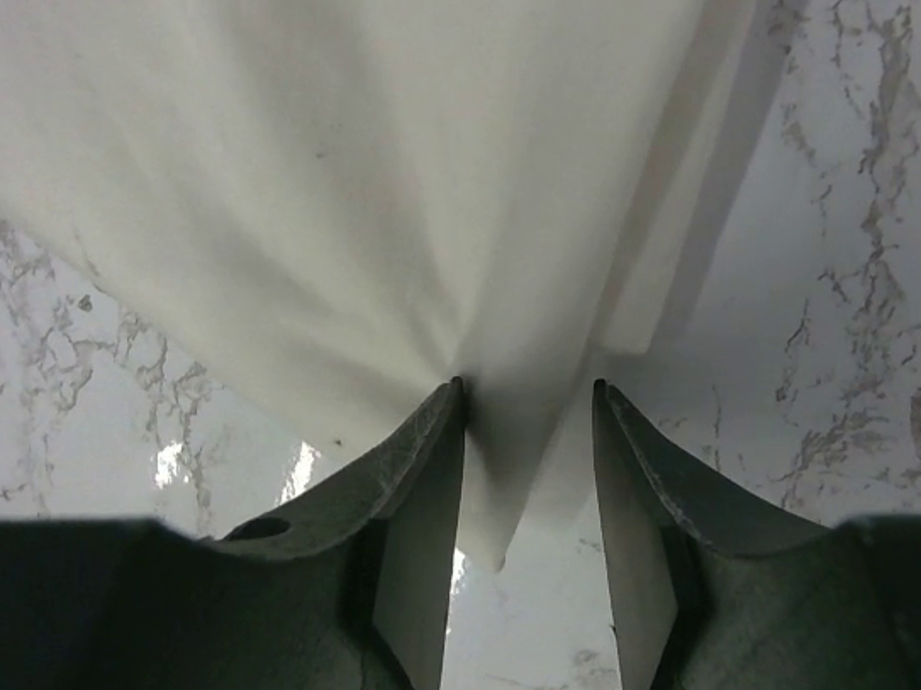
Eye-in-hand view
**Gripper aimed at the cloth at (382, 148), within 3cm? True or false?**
false

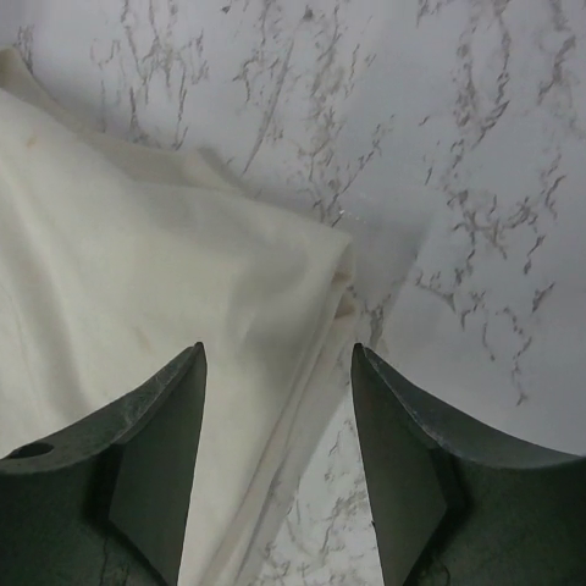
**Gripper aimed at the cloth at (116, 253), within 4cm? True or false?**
false

